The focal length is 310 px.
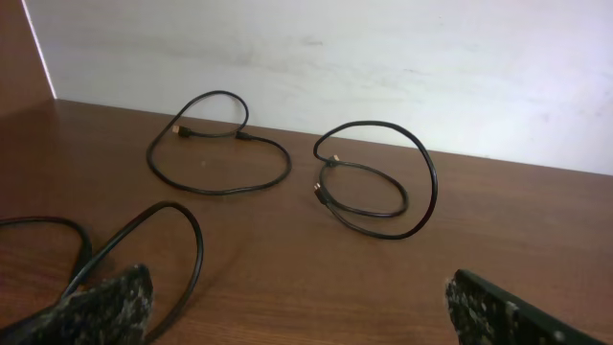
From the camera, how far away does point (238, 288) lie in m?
0.290

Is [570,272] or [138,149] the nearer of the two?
[570,272]

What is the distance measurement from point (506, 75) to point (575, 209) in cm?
24.9

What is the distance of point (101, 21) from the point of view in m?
0.559

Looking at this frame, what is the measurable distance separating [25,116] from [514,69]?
2.842 ft

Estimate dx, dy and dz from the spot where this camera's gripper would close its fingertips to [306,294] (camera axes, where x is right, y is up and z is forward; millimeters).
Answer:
(1, -81, 199)

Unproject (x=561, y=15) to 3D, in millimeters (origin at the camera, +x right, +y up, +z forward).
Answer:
(409, 253, 494)

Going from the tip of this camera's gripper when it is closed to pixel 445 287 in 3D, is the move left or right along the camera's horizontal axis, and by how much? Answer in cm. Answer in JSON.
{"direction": "right", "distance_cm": 14.5}

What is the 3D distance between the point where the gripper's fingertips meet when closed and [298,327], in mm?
195

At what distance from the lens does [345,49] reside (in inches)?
21.62

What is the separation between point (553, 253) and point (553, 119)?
31.5 cm

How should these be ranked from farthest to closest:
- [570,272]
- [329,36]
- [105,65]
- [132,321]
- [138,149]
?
[105,65], [329,36], [138,149], [570,272], [132,321]

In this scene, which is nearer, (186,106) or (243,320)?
(243,320)

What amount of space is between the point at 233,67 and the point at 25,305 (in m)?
0.458

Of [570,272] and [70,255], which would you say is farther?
[570,272]

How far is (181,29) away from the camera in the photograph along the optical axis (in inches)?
21.87

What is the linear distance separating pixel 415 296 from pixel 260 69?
460mm

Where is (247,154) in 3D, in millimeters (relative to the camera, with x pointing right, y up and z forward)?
(-99, 31, 519)

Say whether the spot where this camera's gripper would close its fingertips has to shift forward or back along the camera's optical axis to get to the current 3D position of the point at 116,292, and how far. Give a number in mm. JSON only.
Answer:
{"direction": "back", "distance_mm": 19}

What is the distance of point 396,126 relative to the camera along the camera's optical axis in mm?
605

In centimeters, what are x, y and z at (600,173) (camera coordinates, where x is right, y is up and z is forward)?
(59.1, -0.1, 62.1)

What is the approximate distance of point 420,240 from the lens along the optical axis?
38.1cm

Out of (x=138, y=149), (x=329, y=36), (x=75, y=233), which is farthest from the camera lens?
(x=329, y=36)

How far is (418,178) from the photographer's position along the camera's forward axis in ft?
1.697

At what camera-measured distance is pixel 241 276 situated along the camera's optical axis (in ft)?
0.994

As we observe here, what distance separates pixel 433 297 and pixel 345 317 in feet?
0.317

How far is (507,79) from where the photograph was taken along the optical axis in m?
0.549
